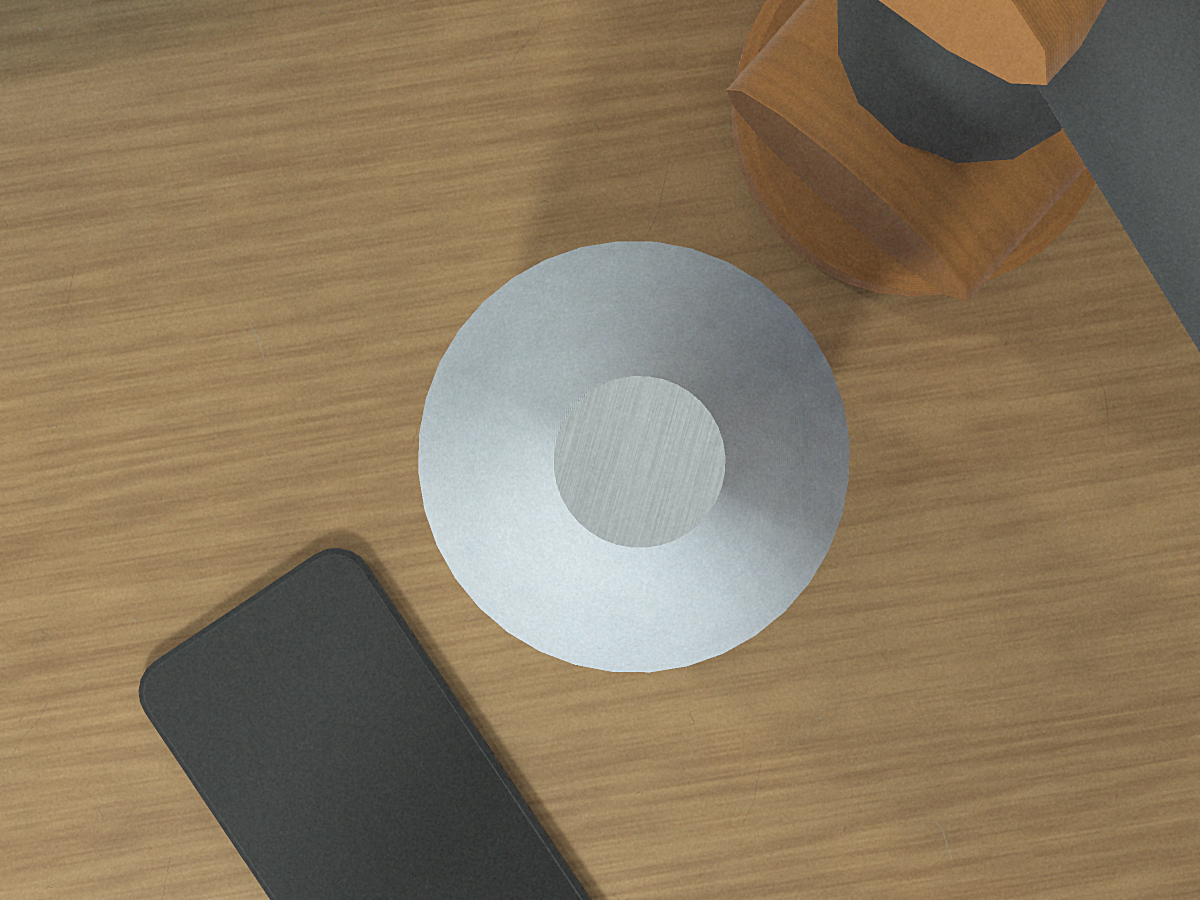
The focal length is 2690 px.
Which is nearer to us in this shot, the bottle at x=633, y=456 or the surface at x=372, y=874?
the bottle at x=633, y=456
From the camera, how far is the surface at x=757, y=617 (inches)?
~21.3 inches
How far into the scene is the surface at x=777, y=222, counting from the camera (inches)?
~29.6 inches
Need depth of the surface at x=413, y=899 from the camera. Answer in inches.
~30.4 inches
